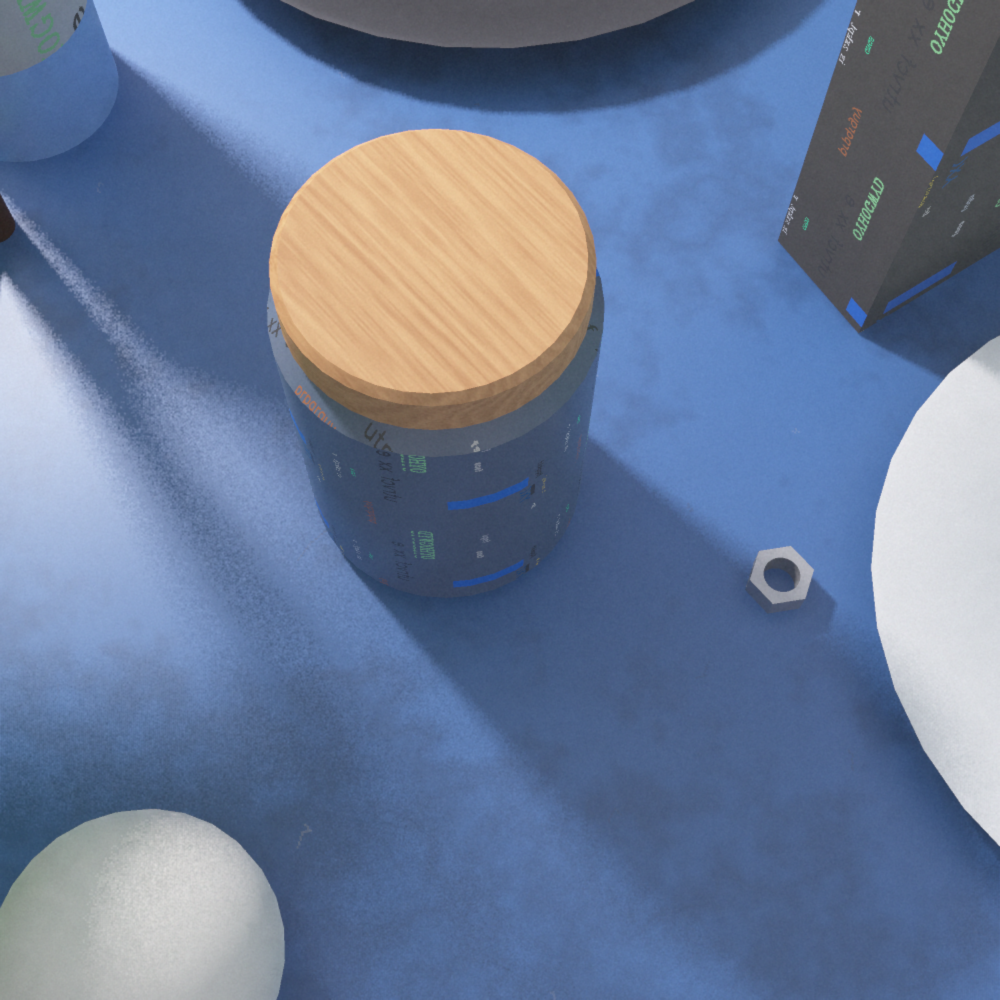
**Tell me how far it is between the ball seen at [141, 916] and the nut seen at [787, 564]. Give it in inches.**
approx. 7.8 inches

**Estimate the distance that separates the point at [288, 790] and the jar seen at [438, 355]. Give it in inches.**
approx. 5.6 inches

**How far away from the viewer does the nut seen at [787, 564] sit in inches?**
approx. 15.5 inches

**For the log: distance between the point at [553, 454] and the point at [314, 175] in inches?**
approx. 3.3 inches

**is the point at [921, 854] more distant from the lens than the ball seen at [141, 916]**
yes

**Depth of the jar seen at [438, 355] from the viewer in inches?**
approx. 11.5 inches

